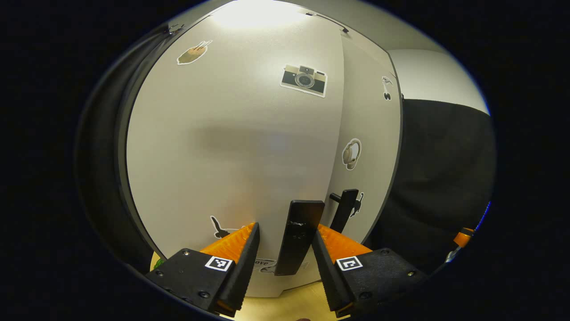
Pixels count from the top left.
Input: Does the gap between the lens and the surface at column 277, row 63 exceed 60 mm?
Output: yes
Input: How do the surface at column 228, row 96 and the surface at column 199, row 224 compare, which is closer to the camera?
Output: the surface at column 228, row 96
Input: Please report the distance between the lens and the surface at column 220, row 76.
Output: about 99 mm
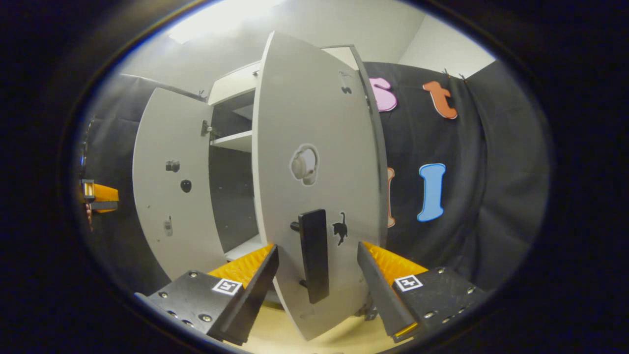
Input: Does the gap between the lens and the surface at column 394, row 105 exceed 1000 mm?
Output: no
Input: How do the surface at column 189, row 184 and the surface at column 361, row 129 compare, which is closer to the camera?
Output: the surface at column 361, row 129
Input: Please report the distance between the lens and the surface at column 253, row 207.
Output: about 710 mm
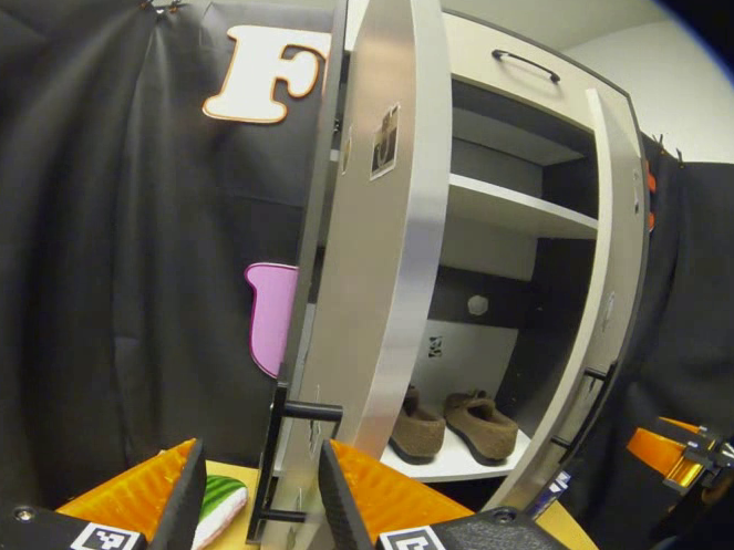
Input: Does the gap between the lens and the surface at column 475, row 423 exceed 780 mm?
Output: no
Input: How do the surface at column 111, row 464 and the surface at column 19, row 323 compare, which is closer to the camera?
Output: the surface at column 19, row 323
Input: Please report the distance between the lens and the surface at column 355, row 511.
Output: about 84 mm
